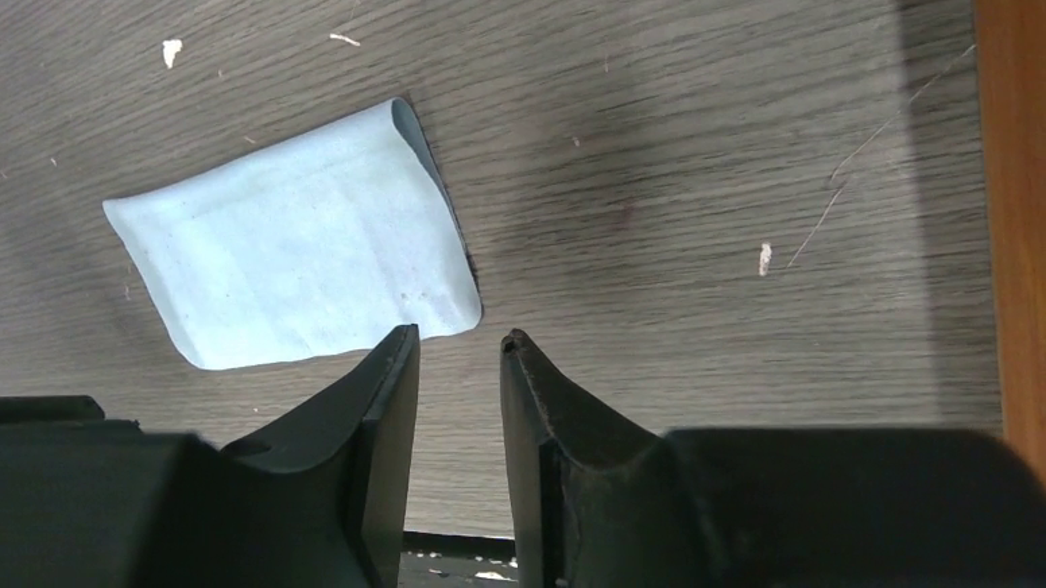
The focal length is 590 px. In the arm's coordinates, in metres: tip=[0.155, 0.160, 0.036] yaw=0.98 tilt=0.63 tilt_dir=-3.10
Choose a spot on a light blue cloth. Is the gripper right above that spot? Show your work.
Light blue cloth: at (297, 251)
Spot straight below the gripper: (495, 299)
Offset right in the image ≈ -0.069 m
Offset up in the image ≈ 0.007 m
Image right, in the arm's axes = (cos(yaw), sin(yaw)) = (cos(0.98), sin(0.98)) = (0.557, 0.830)
Image up, in the arm's axes = (-sin(yaw), cos(yaw)) = (-0.830, 0.557)
Move = offset right · image right + offset up · image up = -0.069 · (0.557, 0.830) + 0.007 · (-0.830, 0.557) = (-0.044, -0.053) m
Goal = tip + move = (0.155, 0.160) + (-0.044, -0.053) = (0.111, 0.107) m
Length of the move = √((-0.044)² + (-0.053)²) = 0.069 m
Lined up (within 0.02 m)? 0.069 ≥ 0.02, so no
